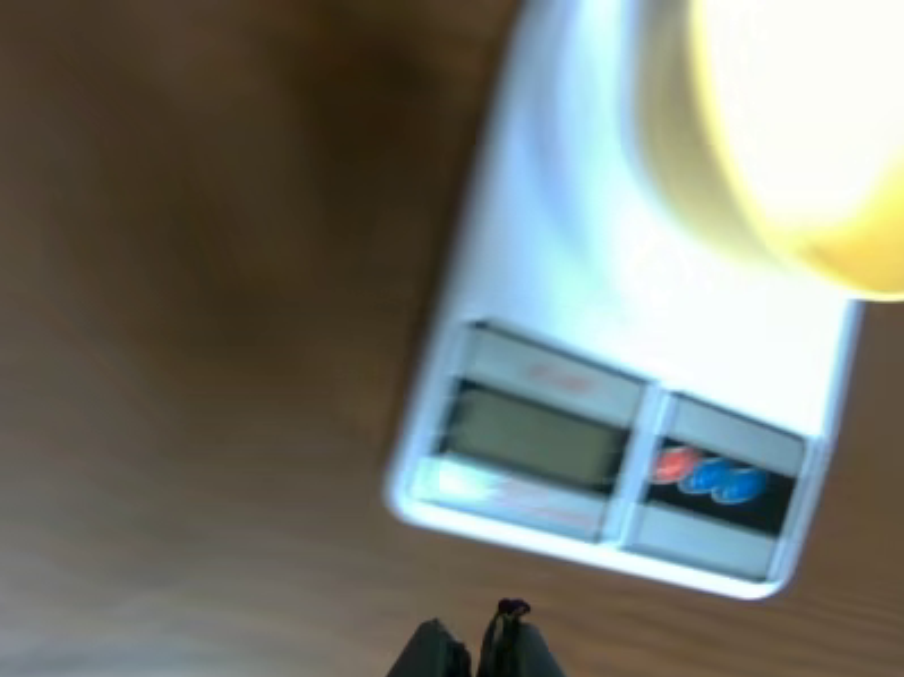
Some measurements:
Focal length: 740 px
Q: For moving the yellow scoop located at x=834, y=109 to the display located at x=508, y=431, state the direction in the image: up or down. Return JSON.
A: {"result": "down"}
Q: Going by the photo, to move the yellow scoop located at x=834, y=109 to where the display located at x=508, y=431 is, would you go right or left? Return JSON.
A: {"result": "left"}
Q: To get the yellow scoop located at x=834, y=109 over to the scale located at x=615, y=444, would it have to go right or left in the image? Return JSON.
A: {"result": "left"}
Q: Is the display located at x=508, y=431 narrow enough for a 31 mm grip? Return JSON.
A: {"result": true}
